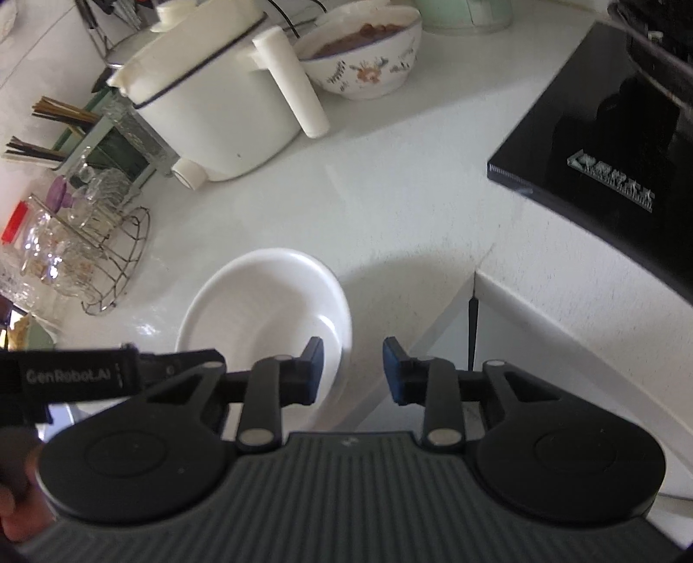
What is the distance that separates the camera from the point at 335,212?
0.249m

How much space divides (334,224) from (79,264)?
289mm

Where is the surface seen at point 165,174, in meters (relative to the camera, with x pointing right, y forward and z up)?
(-0.273, 0.400, 0.133)

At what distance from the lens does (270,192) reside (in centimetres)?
29.1

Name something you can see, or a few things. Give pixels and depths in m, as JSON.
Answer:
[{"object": "plain white bowl", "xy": [264, 312], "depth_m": 0.205}, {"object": "black cooktop", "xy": [607, 164], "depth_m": 0.175}]

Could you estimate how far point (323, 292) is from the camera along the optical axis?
0.167m

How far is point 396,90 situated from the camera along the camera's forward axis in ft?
1.013

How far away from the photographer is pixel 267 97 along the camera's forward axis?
0.269 metres

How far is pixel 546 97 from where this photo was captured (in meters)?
0.228

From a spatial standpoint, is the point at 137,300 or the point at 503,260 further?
the point at 137,300

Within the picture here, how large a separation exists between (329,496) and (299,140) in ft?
1.077

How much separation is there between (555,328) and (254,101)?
0.993 feet

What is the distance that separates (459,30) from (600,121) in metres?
0.257

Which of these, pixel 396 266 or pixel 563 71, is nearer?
pixel 396 266

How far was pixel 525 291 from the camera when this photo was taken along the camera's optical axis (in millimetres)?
171

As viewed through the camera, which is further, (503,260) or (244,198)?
(244,198)

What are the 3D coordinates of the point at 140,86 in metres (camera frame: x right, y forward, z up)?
(-0.187, 0.205, 0.158)

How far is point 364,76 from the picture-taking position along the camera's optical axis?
27.0cm
